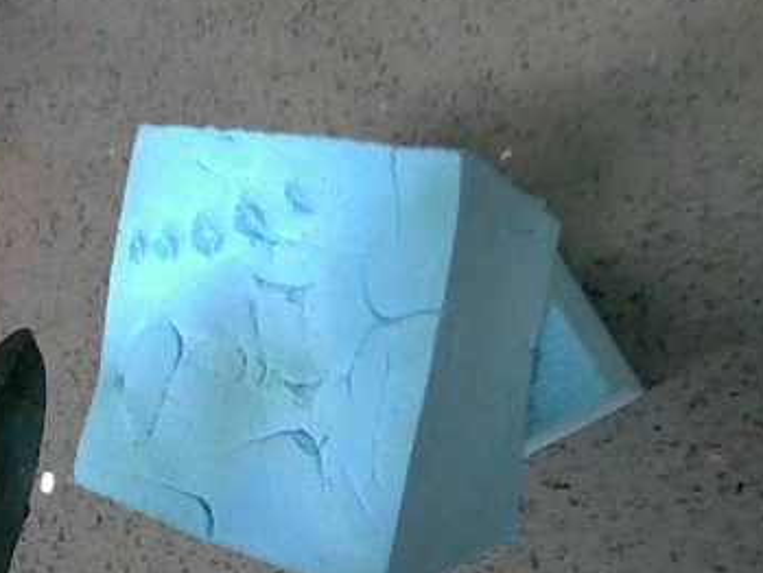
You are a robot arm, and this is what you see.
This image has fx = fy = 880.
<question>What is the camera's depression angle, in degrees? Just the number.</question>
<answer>67</answer>
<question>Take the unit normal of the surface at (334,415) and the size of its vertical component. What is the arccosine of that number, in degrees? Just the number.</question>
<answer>3</answer>
